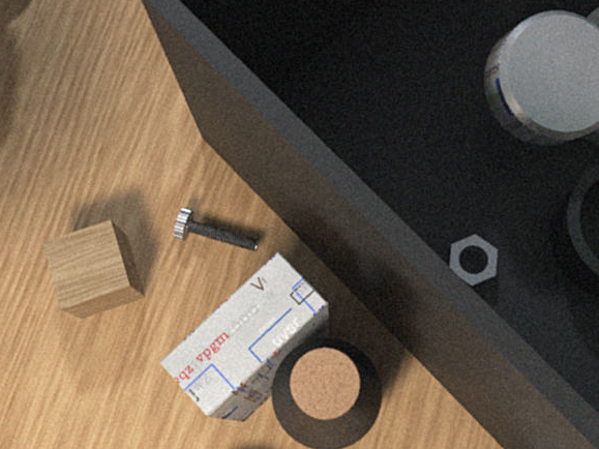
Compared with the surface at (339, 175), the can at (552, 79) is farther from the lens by 14.2cm.
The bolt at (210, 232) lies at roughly 60.0cm from the camera.
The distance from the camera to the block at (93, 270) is 56.2cm.
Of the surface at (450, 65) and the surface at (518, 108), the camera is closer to the surface at (518, 108).
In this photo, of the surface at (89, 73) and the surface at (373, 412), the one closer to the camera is the surface at (373, 412).
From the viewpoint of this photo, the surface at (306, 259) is 60.8cm away.
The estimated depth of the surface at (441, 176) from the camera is 61.7cm.
